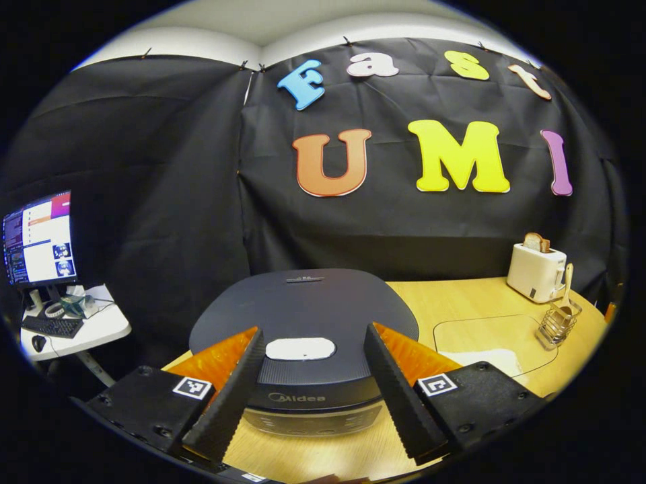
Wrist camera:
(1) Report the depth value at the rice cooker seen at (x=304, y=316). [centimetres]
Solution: 17.5cm
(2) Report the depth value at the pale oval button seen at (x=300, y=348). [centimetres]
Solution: 13.4cm
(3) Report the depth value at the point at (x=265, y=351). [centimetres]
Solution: 13.0cm
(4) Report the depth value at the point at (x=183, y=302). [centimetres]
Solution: 68.9cm
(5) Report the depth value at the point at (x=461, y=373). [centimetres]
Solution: 6.2cm
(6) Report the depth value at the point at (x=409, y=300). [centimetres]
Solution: 53.8cm
